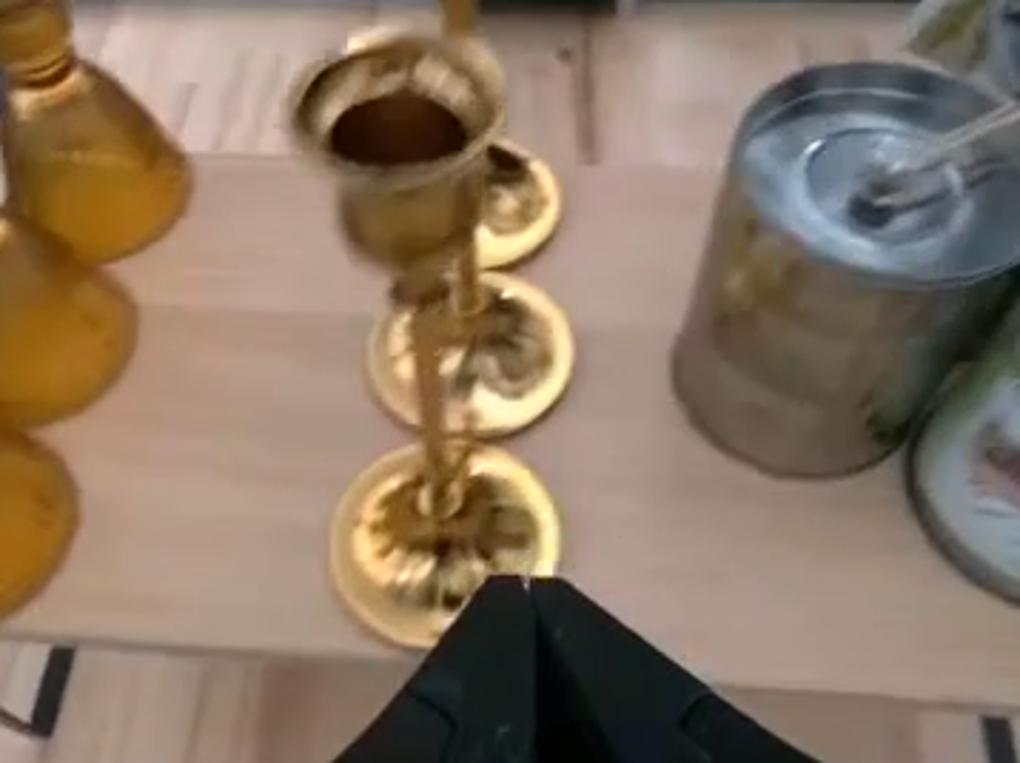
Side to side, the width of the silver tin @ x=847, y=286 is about 7.0 centimetres.
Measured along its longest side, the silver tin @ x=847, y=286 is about 11.3 centimetres.
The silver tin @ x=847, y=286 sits 21.2 centimetres from the camera.
